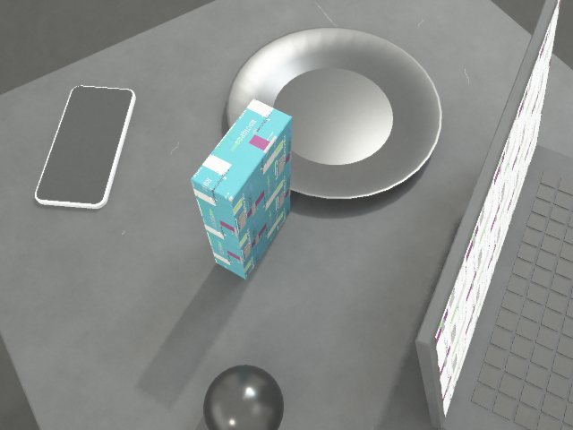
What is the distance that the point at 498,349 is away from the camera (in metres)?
0.473

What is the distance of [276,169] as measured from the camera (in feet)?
1.418

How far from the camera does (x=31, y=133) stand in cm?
59.5

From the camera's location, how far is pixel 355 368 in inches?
18.81

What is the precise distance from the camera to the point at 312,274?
0.519m

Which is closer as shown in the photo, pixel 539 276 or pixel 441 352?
pixel 441 352

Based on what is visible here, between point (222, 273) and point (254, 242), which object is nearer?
point (254, 242)

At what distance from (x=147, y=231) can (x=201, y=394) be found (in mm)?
176

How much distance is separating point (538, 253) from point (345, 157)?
0.221 metres

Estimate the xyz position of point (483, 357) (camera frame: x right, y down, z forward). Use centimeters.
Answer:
(17.8, 13.0, 47.1)

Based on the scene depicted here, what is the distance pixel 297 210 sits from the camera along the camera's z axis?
552 millimetres

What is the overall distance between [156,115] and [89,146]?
84 mm

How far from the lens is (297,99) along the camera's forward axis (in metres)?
0.614

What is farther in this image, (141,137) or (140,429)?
(141,137)

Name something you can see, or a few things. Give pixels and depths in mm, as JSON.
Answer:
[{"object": "phone", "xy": [86, 148], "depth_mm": 576}, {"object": "ball", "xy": [243, 400], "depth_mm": 401}]

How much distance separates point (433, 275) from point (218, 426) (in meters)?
0.254

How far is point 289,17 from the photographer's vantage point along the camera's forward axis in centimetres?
68.1

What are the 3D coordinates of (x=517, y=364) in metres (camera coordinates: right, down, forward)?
(0.209, 0.134, 0.468)
